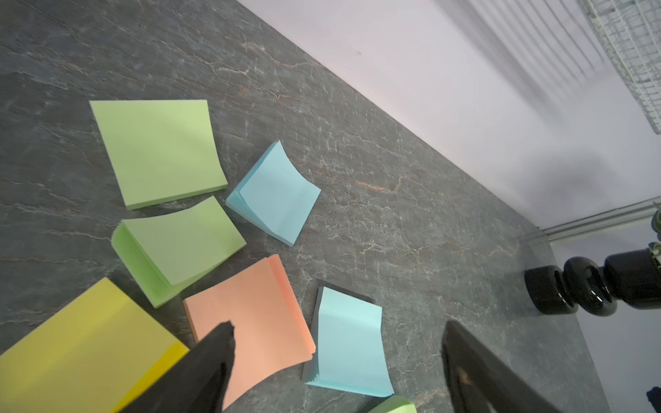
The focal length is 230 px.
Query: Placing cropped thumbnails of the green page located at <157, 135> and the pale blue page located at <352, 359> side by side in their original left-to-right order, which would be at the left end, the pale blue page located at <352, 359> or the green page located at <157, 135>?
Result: The green page
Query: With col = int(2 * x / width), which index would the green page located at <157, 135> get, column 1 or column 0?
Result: Column 0
